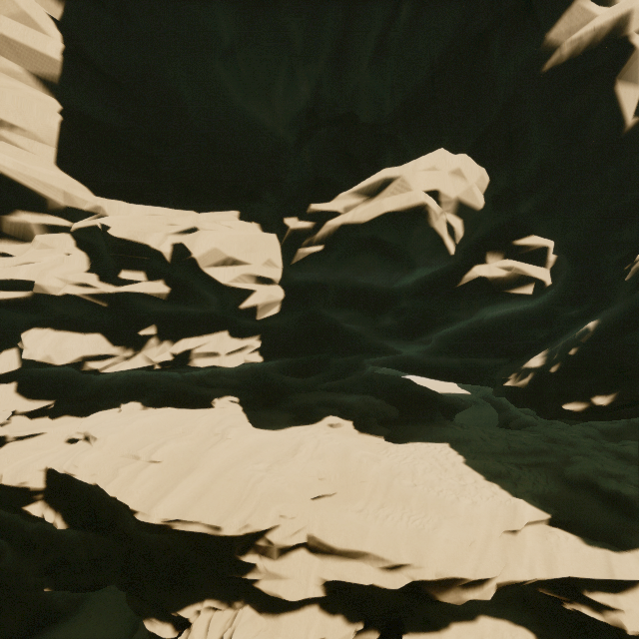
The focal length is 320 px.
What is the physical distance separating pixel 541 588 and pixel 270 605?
7265 millimetres

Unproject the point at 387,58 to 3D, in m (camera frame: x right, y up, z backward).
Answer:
(2.59, 9.90, -12.12)

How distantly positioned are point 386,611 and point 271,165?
17766 millimetres

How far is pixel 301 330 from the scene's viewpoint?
15.1m

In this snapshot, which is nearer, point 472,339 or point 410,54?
point 410,54

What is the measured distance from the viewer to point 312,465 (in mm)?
10828

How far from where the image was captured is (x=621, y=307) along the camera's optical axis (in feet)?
34.2

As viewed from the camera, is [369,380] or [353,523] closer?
[353,523]

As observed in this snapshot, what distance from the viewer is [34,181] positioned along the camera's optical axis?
11547 millimetres

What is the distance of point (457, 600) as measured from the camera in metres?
7.88

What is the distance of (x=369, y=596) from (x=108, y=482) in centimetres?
839

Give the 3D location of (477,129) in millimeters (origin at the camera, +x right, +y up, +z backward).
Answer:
(5669, 6814, -11445)

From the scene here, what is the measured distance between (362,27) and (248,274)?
32.9ft

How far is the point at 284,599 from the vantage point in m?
8.95

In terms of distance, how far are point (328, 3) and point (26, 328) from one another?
54.2 feet

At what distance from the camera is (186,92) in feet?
48.9

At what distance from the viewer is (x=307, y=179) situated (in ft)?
45.7

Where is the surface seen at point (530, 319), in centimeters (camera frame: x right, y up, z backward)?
(914, -2, -1383)

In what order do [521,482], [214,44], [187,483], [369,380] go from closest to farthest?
[187,483] < [521,482] < [214,44] < [369,380]

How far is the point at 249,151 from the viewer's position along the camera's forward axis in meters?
16.0

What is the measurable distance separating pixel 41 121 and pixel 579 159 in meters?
19.5

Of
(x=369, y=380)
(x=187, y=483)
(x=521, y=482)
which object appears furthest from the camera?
(x=369, y=380)

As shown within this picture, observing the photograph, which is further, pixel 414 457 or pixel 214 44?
pixel 214 44
